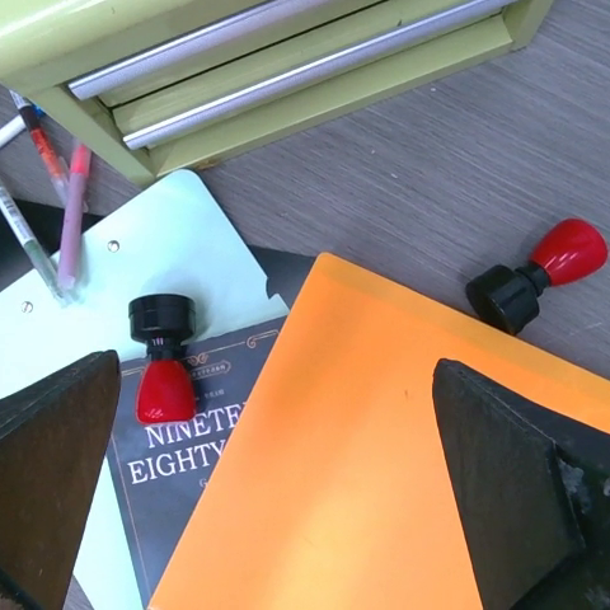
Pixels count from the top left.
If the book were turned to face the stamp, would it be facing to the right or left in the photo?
left
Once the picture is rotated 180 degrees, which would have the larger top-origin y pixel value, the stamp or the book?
the stamp
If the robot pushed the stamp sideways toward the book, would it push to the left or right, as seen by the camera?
right
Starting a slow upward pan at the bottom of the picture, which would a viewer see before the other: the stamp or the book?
the book
